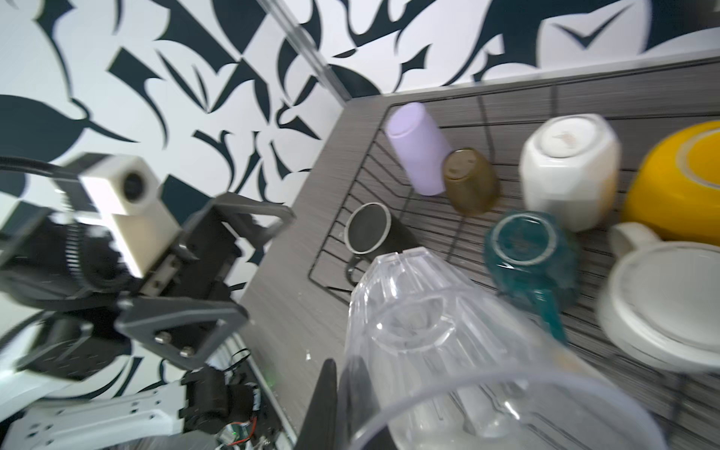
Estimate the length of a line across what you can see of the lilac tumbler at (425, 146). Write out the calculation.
Physical span ≈ 7.4 cm
Opposite edges: (399, 160), (444, 137)
Span in pixels = √((444 - 399)² + (160 - 137)²) = 51 px
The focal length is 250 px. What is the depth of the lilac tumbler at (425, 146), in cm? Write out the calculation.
Depth = focal length · physical span / span in pixels = 250 · 7.4 / 51 = 36.3 cm
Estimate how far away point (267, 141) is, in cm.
73.8
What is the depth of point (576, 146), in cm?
23.1
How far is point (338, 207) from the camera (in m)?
0.623
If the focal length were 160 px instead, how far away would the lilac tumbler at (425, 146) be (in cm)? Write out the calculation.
Depth = focal length · physical span / span in pixels = 160 · 7.4 / 51 = 23.2 cm
